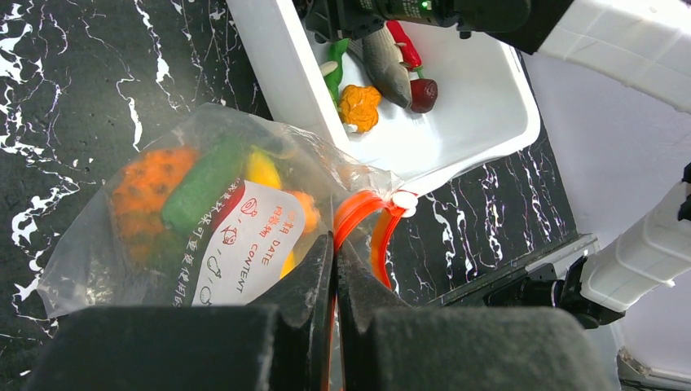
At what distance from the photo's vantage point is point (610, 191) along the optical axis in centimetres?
70.5

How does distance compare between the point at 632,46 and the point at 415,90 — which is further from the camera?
the point at 415,90

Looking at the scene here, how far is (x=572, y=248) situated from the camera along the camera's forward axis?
0.70 metres

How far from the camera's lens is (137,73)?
1.160 feet

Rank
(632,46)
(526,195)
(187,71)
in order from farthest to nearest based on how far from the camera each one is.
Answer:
(526,195) → (187,71) → (632,46)

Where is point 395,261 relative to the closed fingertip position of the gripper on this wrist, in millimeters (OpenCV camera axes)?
(78, 66, 324)

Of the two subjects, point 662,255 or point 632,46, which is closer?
point 632,46

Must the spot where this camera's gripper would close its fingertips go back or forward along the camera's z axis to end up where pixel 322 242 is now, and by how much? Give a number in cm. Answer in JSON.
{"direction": "back", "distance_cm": 1.8}

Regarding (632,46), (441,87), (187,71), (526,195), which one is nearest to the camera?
(632,46)

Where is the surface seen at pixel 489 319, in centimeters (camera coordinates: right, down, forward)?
(1.5, 1.2, 3.4)

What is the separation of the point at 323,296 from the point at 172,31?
0.40 metres

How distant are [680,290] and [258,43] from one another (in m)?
0.84

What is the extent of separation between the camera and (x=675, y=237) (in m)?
0.34

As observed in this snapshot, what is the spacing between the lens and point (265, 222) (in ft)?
0.56

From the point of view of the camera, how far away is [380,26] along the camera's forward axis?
1.295ft

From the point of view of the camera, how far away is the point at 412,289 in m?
0.48

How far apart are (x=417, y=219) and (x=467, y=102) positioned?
7.21 inches

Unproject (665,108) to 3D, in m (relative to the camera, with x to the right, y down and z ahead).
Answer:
(0.575, -0.159, 0.613)

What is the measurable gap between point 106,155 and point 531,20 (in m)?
0.38

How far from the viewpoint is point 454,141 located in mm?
529

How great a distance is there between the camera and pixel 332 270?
11.2 centimetres

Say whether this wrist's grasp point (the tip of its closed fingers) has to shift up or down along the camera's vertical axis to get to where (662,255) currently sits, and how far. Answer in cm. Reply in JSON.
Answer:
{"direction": "down", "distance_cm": 4.0}

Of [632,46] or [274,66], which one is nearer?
[632,46]

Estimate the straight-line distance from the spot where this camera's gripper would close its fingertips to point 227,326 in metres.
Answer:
0.12

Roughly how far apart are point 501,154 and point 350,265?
345 millimetres

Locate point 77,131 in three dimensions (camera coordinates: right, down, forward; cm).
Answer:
(-23.9, -6.2, 31.8)

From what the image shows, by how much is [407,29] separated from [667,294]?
697 millimetres
